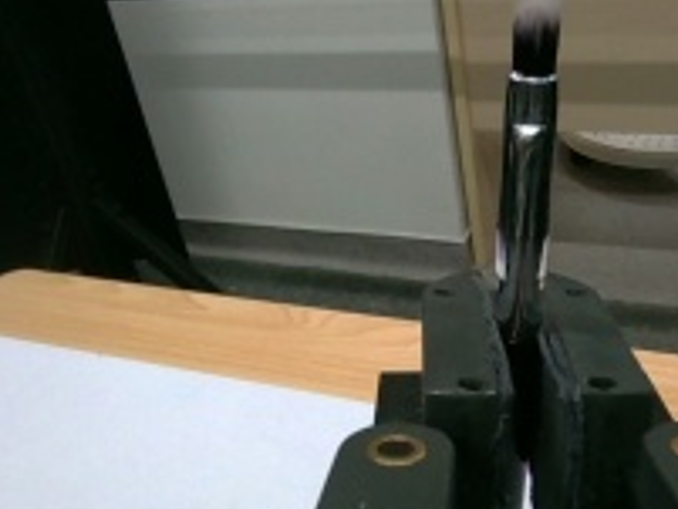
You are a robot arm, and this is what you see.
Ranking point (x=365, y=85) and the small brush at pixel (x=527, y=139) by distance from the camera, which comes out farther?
point (x=365, y=85)
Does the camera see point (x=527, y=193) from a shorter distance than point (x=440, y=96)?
yes
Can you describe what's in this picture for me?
Dark gripper jaws hold a brush with a shiny metal collar, its bristles pointing up. Below is a light wooden surface with a plain white sheet on it. Behind are a pale grey panel, a dark area on the left and a beige area on the right.
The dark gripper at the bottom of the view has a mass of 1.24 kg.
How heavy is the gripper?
1.24 kg
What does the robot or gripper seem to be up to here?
It seems to be gripping a brush, though what it will do with it isn't clear.
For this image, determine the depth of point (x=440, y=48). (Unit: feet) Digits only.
4.5
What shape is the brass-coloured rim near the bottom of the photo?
Round, like a ring
